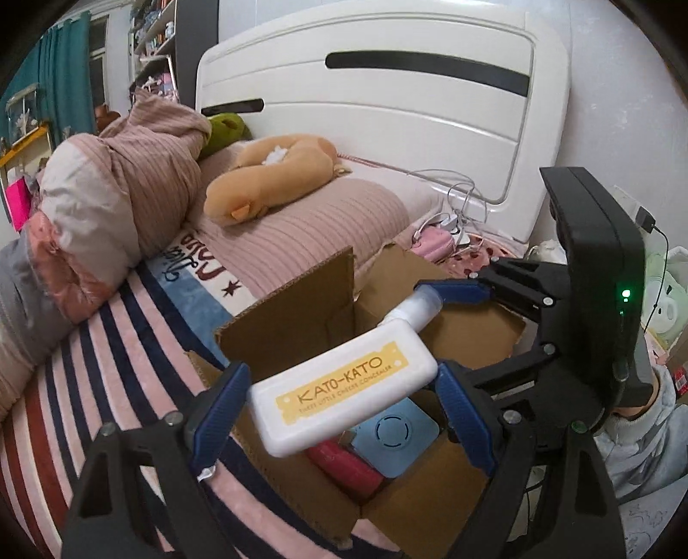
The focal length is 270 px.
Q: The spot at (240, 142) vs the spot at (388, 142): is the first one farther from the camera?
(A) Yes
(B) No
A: A
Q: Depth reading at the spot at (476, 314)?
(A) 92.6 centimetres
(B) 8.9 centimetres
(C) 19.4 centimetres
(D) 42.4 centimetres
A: C
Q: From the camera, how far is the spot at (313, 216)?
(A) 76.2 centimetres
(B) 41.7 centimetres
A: B
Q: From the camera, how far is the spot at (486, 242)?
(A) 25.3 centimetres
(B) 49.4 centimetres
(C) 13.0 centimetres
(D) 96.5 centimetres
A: B
